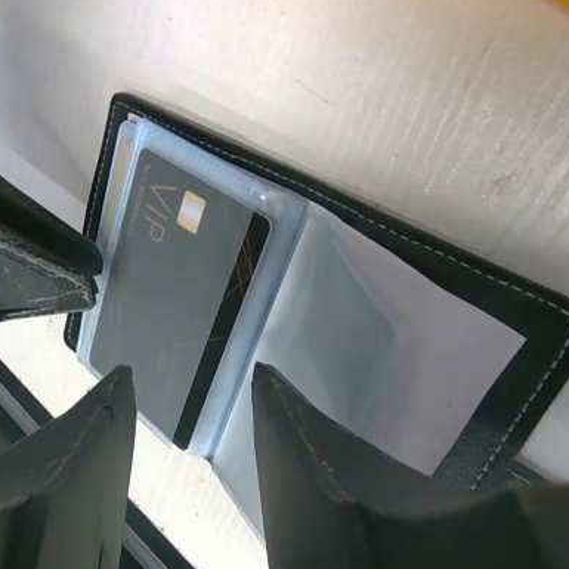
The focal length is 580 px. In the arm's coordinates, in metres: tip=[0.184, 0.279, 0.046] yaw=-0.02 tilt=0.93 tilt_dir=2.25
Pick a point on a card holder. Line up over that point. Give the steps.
Card holder: at (557, 330)
Where the gripper would land: (277, 344)
Offset right in the picture ≈ 0.075 m
Offset up in the picture ≈ 0.018 m
Picture right, in the arm's axes = (cos(yaw), sin(yaw)) = (cos(-0.02), sin(-0.02)) = (1.000, -0.020)
Picture up, in the arm's axes = (-sin(yaw), cos(yaw)) = (0.020, 1.000)
Move = offset right × picture right + offset up × picture up = 0.075 × (1.000, -0.020) + 0.018 × (0.020, 1.000) = (0.075, 0.016) m
New position = tip + move = (0.184, 0.279) + (0.075, 0.016) = (0.259, 0.295) m
Length of the move = √(0.075² + 0.016²) = 0.077 m
Lined up before moving (within 0.02 m)? 0.077 ≥ 0.02, so no
